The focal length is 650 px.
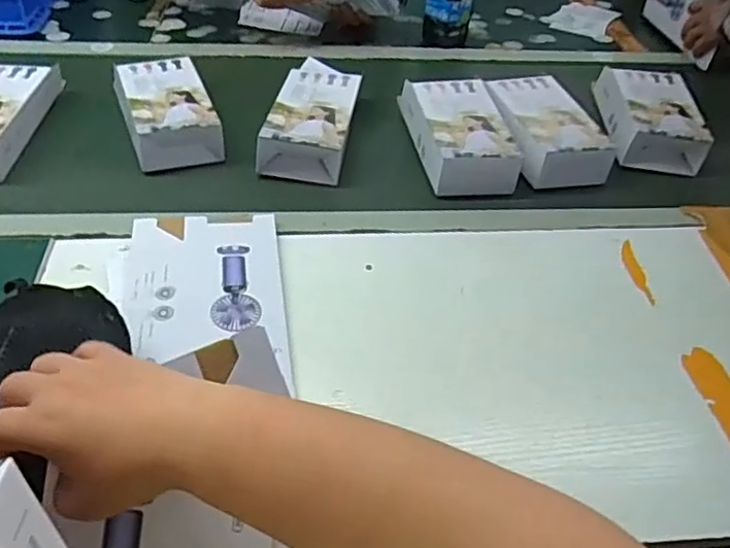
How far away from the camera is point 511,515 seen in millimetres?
305

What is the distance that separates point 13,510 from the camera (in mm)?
277

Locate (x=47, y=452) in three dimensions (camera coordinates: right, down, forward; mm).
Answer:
(-174, 98, 359)

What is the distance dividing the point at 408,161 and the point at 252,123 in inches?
7.84

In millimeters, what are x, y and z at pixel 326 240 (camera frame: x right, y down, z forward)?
(-40, -35, 679)

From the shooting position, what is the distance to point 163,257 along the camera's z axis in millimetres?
637

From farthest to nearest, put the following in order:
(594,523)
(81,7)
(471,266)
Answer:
(81,7), (471,266), (594,523)

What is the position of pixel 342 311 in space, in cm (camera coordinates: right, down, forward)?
(-2.1, 3.6, 61.6)

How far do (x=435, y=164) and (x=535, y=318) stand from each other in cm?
22.0

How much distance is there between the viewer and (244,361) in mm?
449

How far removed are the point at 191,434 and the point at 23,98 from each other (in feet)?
2.02

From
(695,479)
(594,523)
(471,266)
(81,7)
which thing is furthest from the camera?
(81,7)

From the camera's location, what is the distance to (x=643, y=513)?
49.2cm

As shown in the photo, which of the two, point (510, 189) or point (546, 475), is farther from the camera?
point (510, 189)

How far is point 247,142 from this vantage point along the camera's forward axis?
2.599 ft

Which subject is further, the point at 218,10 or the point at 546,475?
the point at 218,10

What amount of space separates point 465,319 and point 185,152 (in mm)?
385

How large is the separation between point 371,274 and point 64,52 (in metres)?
0.64

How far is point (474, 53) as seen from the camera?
1013 millimetres

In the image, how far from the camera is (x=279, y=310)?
1.997 feet

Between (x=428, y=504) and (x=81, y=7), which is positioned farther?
(x=81, y=7)

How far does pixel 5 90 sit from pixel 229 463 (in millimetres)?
664

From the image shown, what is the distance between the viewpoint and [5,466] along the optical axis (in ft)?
0.96
